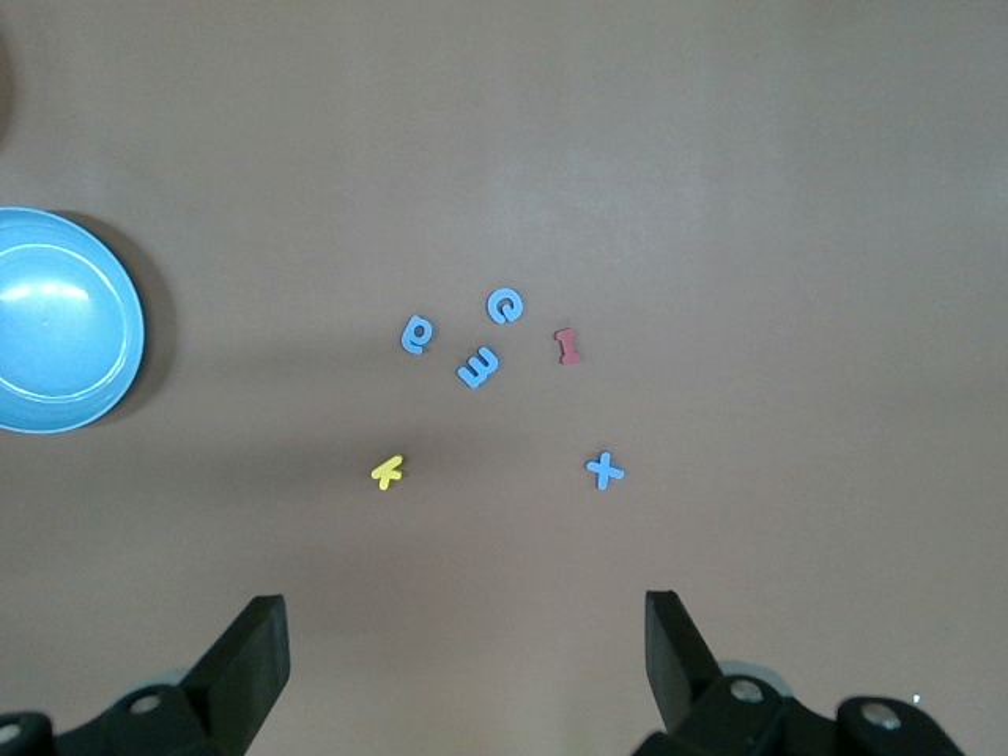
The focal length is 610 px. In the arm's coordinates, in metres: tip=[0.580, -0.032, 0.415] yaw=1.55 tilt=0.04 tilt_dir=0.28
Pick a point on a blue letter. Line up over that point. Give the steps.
Blue letter: pixel (478, 370)
Spot straight below the gripper: (485, 375)
Error right in the picture ≈ -0.007 m
Error up in the picture ≈ 0.004 m
Picture right, in the arm's axes = (cos(yaw), sin(yaw)) = (cos(1.55), sin(1.55)) = (0.021, 1.000)
Picture up, in the arm's axes = (-sin(yaw), cos(yaw)) = (-1.000, 0.021)
Move = error right × picture right + error up × picture up = -0.007 × (0.021, 1.000) + 0.004 × (-1.000, 0.021) = (-0.004, -0.007) m
Target = tip + move = (0.580, -0.032) + (-0.004, -0.007) = (0.576, -0.039) m
Length of the move = √((-0.004)² + (-0.007)²) = 0.008 m
Lined up before moving (within 0.02 m)? 0.008 < 0.02, so yes
